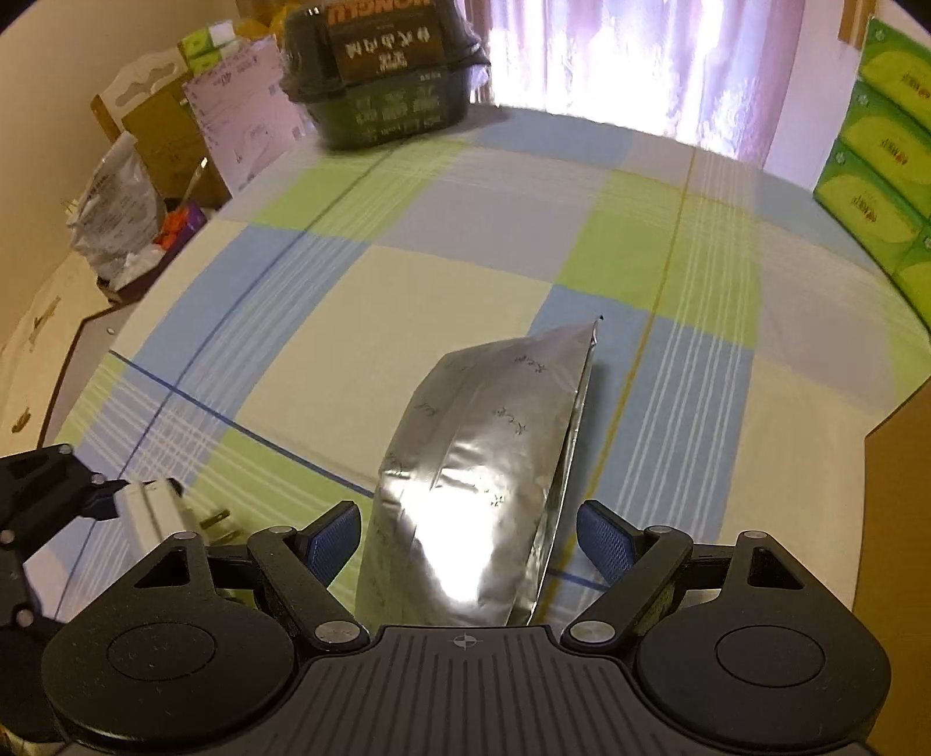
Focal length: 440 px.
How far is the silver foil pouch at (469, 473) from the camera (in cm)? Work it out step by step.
Real size ≈ 7.6 cm
Opposite edges: (385, 456), (564, 494)
Size in pixels = sqrt((564 - 385)^2 + (494 - 456)^2) = 183 px
Depth = focal length * real size / size in pixels = 440 * 7.6 / 183 = 18.3 cm
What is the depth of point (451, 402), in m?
0.191
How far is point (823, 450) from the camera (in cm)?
20.4
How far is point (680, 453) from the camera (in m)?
0.217
